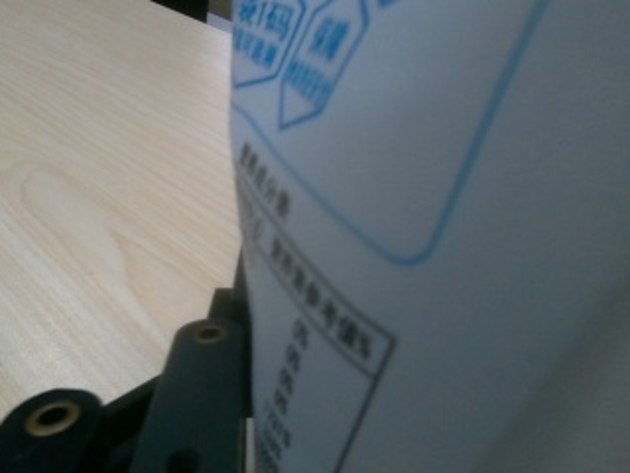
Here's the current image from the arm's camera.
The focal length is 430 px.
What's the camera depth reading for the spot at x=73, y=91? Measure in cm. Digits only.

31.8

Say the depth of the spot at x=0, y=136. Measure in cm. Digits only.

24.8

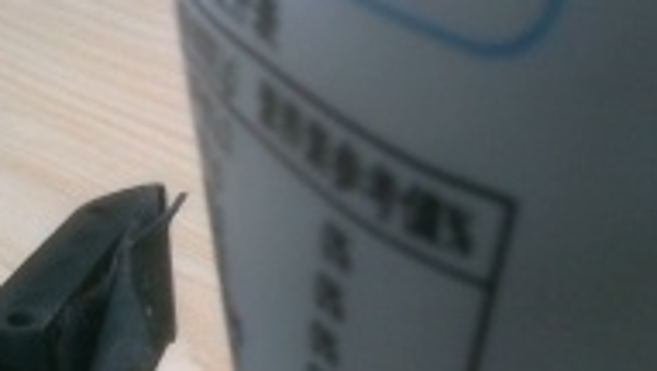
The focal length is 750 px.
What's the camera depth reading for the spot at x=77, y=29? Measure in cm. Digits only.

31.6

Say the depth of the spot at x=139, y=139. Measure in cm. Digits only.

24.8

